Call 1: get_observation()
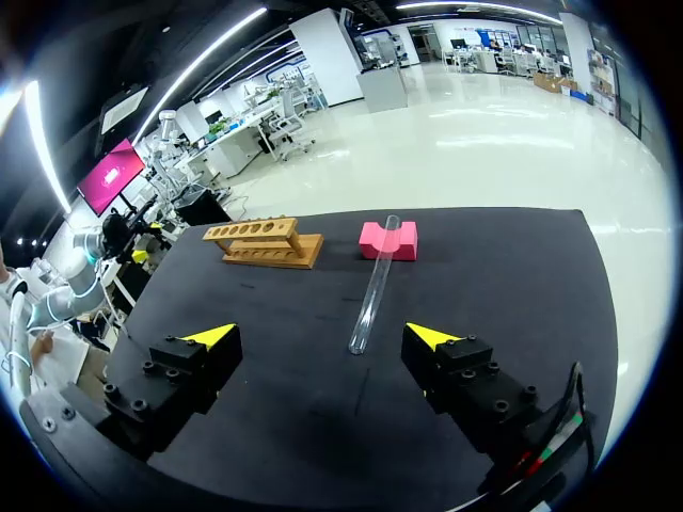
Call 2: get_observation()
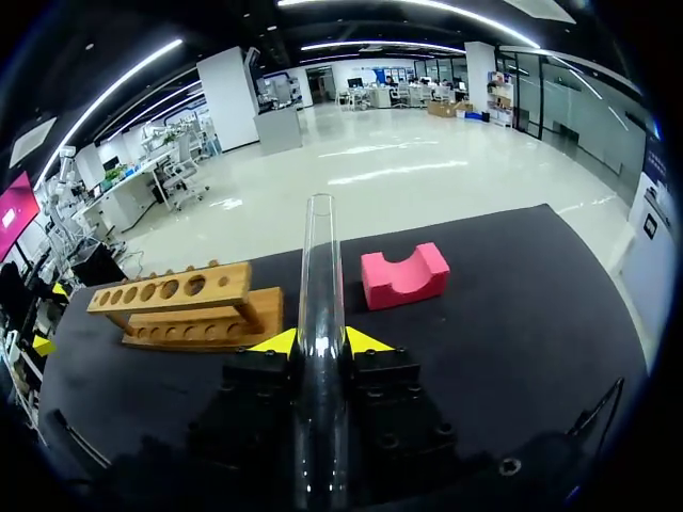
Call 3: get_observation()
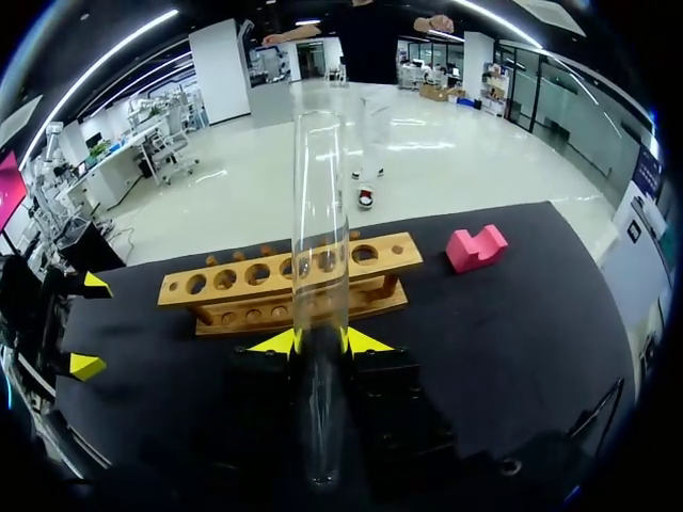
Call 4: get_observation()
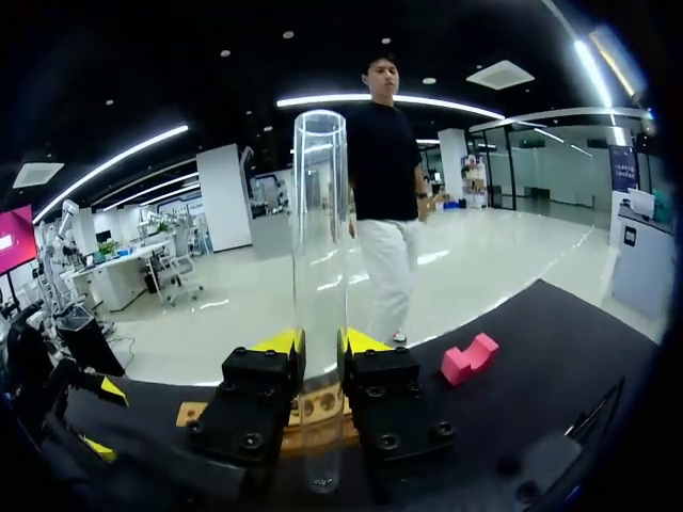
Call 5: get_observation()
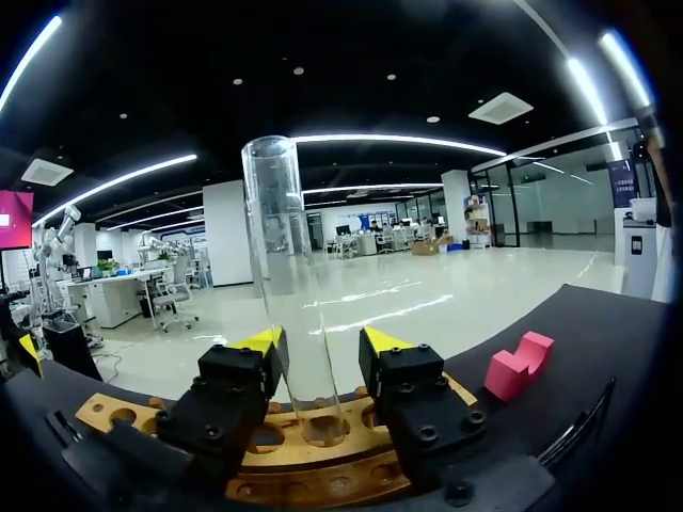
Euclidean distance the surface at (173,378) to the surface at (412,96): 4.36 m
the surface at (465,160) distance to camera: 4.99 m
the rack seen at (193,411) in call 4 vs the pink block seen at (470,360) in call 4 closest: The rack
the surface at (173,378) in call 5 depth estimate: 1.25 m
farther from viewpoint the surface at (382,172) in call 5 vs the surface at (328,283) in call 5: The surface at (382,172) in call 5
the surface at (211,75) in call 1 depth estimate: 3.93 m
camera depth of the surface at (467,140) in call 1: 1.86 m
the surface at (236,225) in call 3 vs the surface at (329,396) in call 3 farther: The surface at (236,225) in call 3
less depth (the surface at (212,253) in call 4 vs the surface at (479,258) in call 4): The surface at (479,258) in call 4
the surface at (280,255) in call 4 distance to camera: 3.75 m
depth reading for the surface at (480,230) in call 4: 3.44 m
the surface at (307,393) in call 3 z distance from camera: 0.08 m
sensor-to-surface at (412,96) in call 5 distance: 2.64 m
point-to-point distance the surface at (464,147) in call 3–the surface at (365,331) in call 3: 3.19 m
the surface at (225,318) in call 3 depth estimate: 0.23 m
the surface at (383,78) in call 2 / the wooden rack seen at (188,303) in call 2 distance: 7.02 m
